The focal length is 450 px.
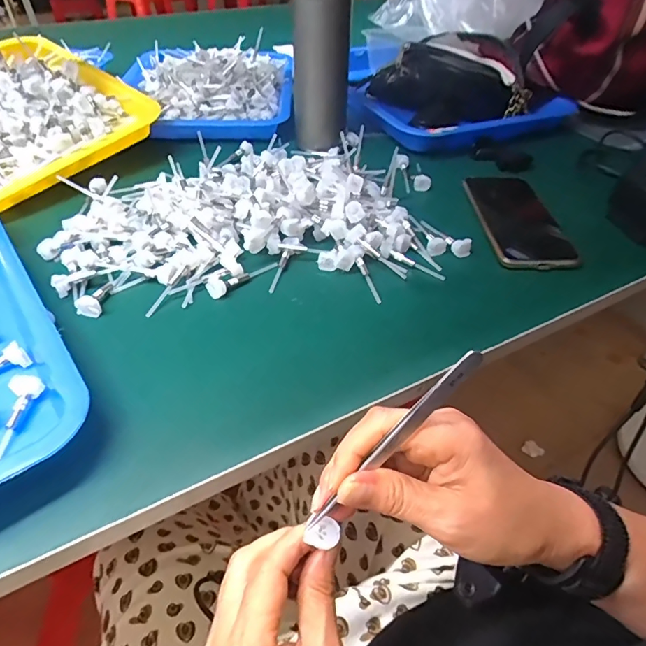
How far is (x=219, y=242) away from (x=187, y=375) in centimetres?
13.6

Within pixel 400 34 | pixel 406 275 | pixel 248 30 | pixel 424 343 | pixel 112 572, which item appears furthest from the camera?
pixel 400 34

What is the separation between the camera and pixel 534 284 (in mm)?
415

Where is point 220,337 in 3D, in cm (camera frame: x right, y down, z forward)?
(-8.3, 1.2, 36.9)

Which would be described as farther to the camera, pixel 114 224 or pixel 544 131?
pixel 544 131

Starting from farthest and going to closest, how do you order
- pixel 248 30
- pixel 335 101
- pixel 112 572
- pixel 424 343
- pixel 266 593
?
pixel 248 30
pixel 335 101
pixel 112 572
pixel 424 343
pixel 266 593

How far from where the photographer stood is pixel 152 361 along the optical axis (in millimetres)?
346

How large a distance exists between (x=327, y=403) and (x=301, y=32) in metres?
0.421

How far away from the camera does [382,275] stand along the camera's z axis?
1.358 ft

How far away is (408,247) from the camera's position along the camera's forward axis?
0.444 m

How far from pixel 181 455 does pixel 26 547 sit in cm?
9.5

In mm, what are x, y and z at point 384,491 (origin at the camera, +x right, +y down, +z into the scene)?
(31, 84, 226)

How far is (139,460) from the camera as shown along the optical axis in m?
0.300

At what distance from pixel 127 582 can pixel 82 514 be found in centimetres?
24.9

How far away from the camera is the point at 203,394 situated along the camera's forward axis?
34.1cm

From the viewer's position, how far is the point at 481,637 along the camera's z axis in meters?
0.328

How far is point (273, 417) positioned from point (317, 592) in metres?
0.125

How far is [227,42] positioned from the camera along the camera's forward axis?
74.7cm

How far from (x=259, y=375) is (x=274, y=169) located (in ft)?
0.813

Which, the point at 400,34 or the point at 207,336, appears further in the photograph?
the point at 400,34

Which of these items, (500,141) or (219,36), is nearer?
(500,141)

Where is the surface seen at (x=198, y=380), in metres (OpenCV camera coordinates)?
(-0.095, 0.044, 0.347)

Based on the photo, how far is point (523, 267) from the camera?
1.393ft
